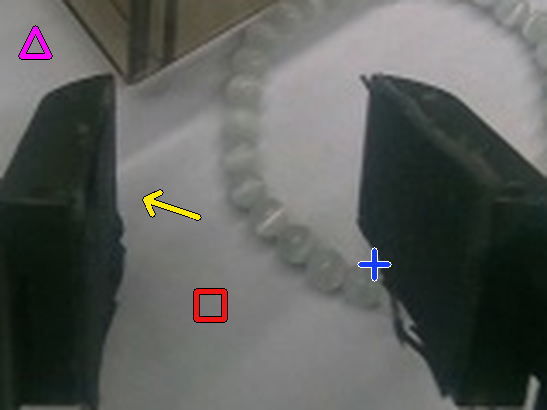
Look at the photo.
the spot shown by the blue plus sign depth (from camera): 11.9 cm
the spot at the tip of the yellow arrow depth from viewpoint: 11.7 cm
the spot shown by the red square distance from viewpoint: 11.3 cm
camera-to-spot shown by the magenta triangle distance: 12.3 cm
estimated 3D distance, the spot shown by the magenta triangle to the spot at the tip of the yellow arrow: 3.5 cm
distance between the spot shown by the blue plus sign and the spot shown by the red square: 2.6 cm
